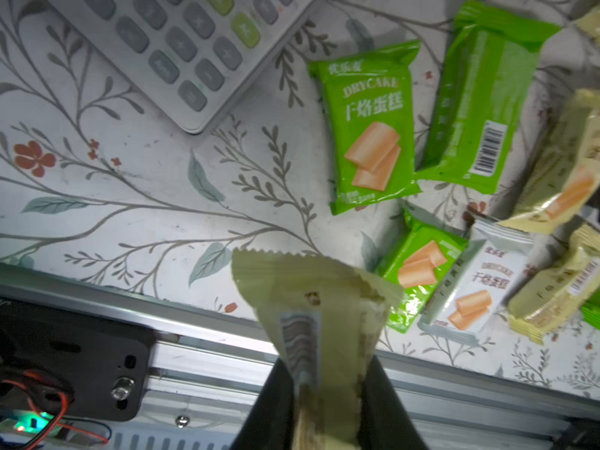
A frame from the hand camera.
The white calculator @ [182, 47] sits 0.108 metres from the camera.
The camera is separated from the metal rail @ [205, 369] by 0.185 metres.
The depth of the spot at pixel [486, 113] is 0.122 metres.
The estimated depth of the floral table @ [119, 175] from the camera is 0.138 metres.
The white calculator @ [182, 47] and the floral table @ [119, 175] sit about 0.069 metres from each other.
The scene depth at the spot at pixel [150, 349] is 0.169 metres.
A string stretched from the spot at pixel [125, 21] to the metal rail @ [205, 369] would measure 0.188 metres.
